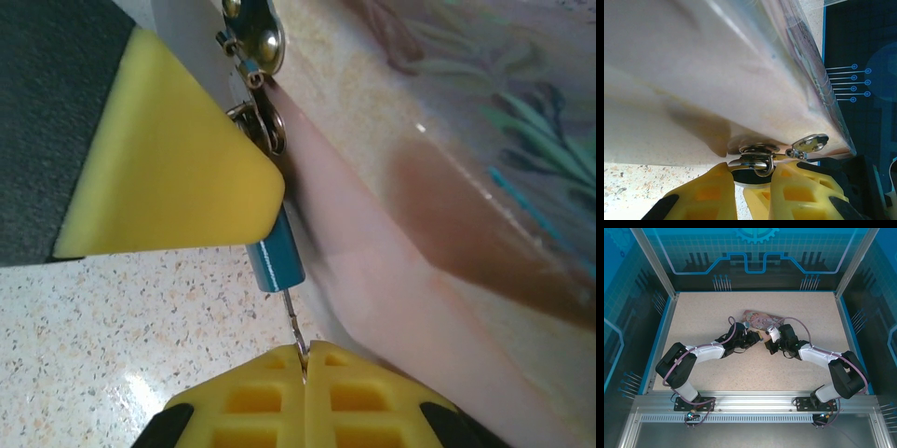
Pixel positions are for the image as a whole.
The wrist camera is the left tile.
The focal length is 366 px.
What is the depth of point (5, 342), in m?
0.213
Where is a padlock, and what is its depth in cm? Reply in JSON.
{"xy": [278, 263], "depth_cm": 8.4}
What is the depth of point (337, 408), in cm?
7.1
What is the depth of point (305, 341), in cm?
17.6
